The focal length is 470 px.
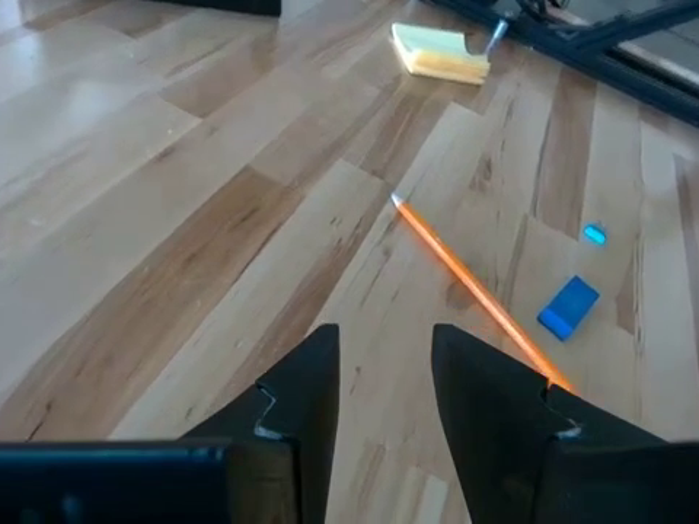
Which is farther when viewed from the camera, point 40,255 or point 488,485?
point 40,255

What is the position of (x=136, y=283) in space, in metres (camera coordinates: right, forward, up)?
(-0.103, 0.227, -0.010)

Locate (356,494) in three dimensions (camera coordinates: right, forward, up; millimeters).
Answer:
(3, 195, -97)

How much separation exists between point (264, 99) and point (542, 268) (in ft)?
0.757

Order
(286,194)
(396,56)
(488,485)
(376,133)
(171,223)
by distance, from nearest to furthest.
(488,485) < (171,223) < (286,194) < (376,133) < (396,56)

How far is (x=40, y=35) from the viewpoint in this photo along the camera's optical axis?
0.325 m

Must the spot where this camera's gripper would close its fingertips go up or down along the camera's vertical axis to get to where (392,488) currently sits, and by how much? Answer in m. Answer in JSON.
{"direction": "down", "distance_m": 0.077}

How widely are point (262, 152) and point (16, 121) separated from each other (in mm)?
141

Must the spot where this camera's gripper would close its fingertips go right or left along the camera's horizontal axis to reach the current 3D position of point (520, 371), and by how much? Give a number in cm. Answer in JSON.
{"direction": "right", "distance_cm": 1.9}

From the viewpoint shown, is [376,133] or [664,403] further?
[376,133]

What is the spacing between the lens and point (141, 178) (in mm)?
270

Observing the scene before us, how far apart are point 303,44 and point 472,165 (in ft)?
0.607

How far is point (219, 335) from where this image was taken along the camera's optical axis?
0.222 m

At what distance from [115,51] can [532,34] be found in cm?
44.5

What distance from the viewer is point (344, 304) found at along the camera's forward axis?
0.254m

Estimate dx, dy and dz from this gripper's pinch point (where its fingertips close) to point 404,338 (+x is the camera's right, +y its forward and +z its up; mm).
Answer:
(19, 142, -21)

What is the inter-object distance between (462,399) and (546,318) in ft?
0.709

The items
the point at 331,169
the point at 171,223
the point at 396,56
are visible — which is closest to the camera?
the point at 171,223

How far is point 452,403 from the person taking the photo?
91mm

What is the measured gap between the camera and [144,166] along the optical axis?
0.904ft

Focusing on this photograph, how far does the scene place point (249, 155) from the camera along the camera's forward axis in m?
0.306

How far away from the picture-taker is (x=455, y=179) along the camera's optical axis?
34.9cm

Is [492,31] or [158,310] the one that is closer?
[158,310]

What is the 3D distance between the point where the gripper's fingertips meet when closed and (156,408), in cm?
13.1

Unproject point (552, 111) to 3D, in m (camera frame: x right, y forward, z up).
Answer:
(0.200, 0.463, 0.148)

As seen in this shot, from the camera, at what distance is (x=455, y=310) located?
0.892 feet

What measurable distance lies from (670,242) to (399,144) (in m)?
0.233
